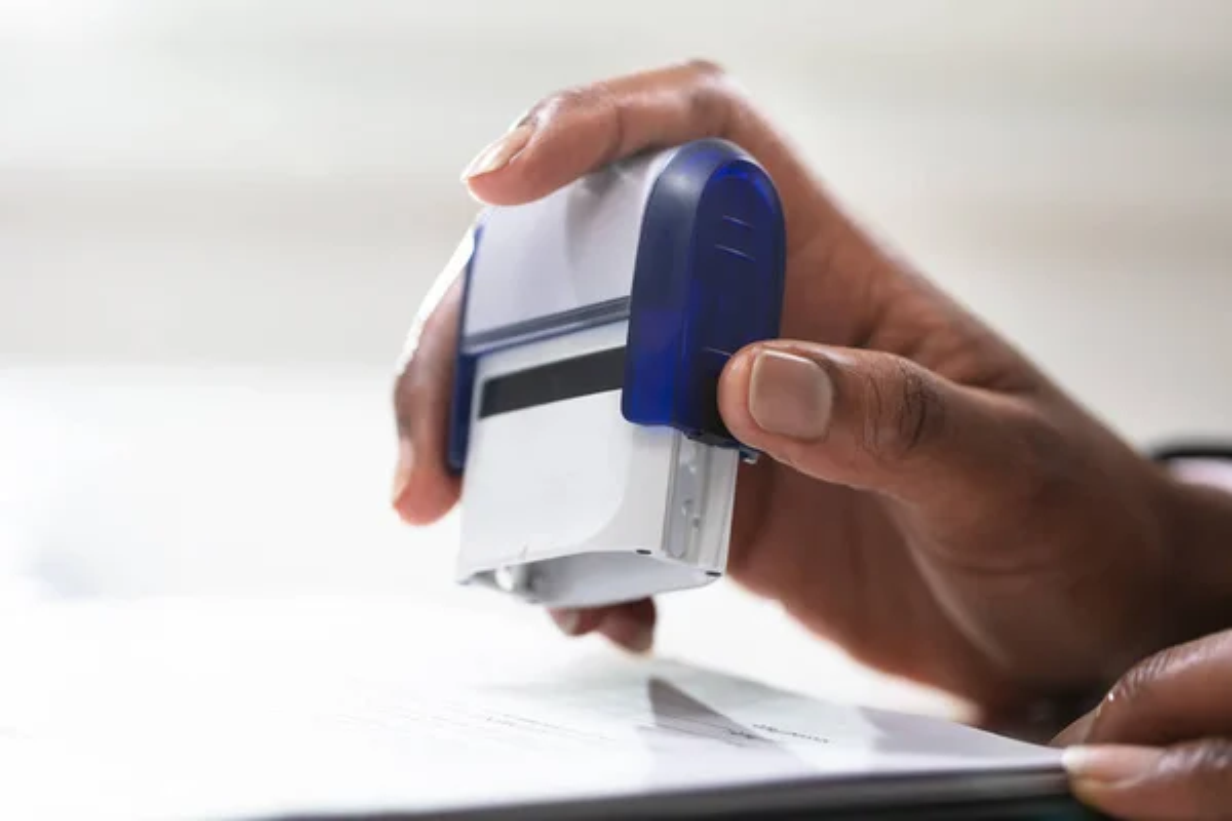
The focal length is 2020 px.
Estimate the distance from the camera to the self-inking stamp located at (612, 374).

approximately 0.354 metres

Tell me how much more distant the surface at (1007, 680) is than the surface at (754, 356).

approximately 0.114 metres

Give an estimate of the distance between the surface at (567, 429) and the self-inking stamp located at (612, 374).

approximately 0.016 metres

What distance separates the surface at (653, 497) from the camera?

approximately 0.342 metres

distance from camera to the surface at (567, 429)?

approximately 0.365 metres

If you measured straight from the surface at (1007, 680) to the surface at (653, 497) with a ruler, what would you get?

approximately 0.146 metres

